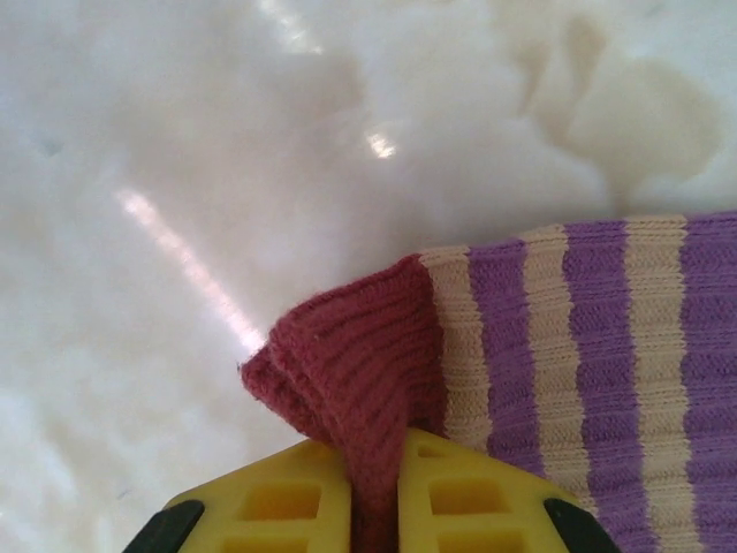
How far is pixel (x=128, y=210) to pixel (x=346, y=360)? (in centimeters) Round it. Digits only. 7
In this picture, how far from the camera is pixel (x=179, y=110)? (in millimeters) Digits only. 102
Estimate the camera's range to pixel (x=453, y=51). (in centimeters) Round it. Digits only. 9
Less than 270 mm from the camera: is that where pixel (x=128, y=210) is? Yes.
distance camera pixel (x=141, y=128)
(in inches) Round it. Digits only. 4
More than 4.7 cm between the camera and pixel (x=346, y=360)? Yes.
